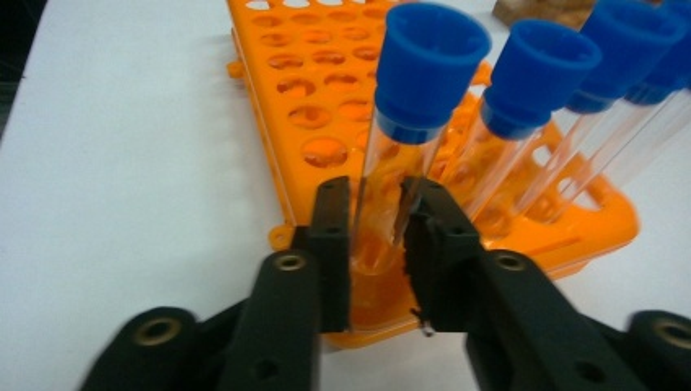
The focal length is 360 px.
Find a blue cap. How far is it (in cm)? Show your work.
Position in the image: (422, 31)
Endpoints: (378, 66), (468, 82)
Apparent size = sqrt((468 - 378)^2 + (82 - 66)^2) = 91 px
Physical size ≈ 1.4 cm
Depth = focal length * physical size / apparent size = 360 * 1.4 / 91 = 5.5 cm
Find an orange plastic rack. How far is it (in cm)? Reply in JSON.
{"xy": [308, 43], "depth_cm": 19.6}
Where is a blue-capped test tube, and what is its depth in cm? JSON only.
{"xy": [450, 31], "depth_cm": 5.6}
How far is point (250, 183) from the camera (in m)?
0.19
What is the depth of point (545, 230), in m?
0.12
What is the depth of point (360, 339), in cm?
10.7
